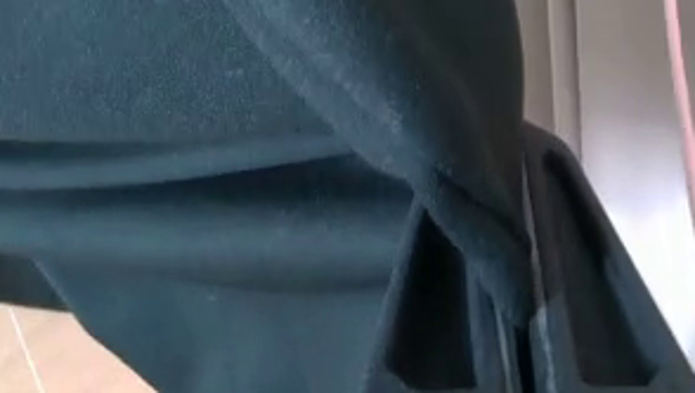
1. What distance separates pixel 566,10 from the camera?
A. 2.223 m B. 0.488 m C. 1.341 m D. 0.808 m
D
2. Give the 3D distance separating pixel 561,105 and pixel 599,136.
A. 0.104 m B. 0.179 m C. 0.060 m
C
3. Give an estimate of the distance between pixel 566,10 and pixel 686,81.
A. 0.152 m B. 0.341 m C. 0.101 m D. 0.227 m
A
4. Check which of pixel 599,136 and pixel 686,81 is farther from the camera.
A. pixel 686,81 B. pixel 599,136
B
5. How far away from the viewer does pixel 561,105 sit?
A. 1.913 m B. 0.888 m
B
